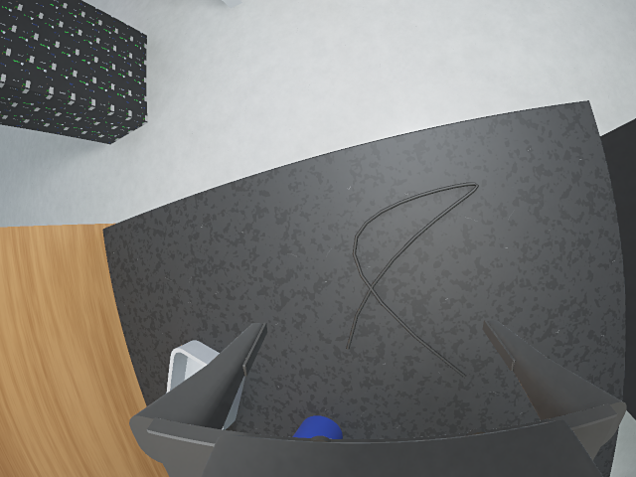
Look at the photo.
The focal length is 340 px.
distance from camera to the spot at <358, 16> (millimeters)? Reply in plain English.
=> I'd say 1165mm.
Could you check if the spot at <472, 133> is closer to the camera than 160mm? Answer yes or no.
=> no
Which is at a greater distance from the camera, the spot at <164, 316> or the spot at <383, 165>? Reply in plain English.
=> I'd go with the spot at <164, 316>.
Depth estimate for the spot at <272, 181>, please. (in millimeters) Reply in plain English.
=> I'd say 453mm.
closer to camera: the spot at <479, 316> or the spot at <226, 97>? Reply in plain English.
=> Should be the spot at <479, 316>.
Judging from the image, how far is the spot at <272, 181> from the spot at <226, 97> (millimeters)? Reply in plain English.
=> About 1111mm.
Report the point-to-point distance between the spot at <479, 316> and the spot at <383, 165>. (in millimeters) Reply in plain English.
=> 221mm
If I drew a straight line from the spot at <164, 316> to the spot at <472, 133>, how long would it be (millimeters)? Reply in plain English.
=> Roughly 541mm in a straight line.
